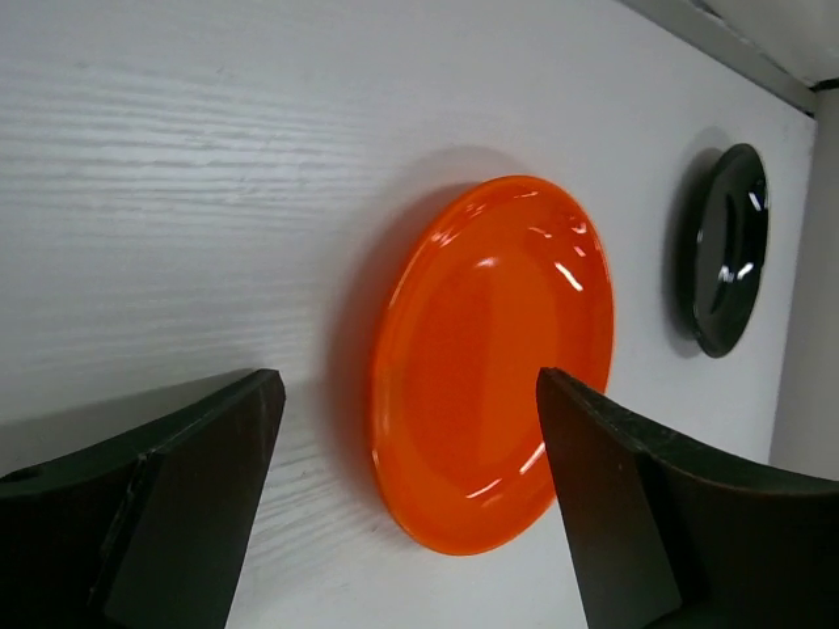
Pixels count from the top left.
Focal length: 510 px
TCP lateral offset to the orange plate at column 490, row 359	right 34 mm
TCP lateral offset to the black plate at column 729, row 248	right 231 mm
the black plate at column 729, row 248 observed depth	372 mm
